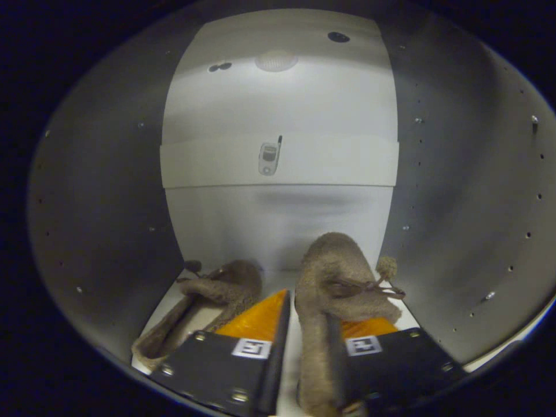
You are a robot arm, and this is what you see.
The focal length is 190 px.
[INFO] range the white shoe cabinet seen at 281,220 to the spot at 266,240: 1.7 inches
[INFO] sensor-to-white shoe cabinet seen at 281,220 distance: 10.6 inches
[INFO] the white shelf seen at 281,168 camera depth: 9.6 inches
[INFO] distance between the spot at 168,251 and the white shelf seen at 281,168: 9.1 inches
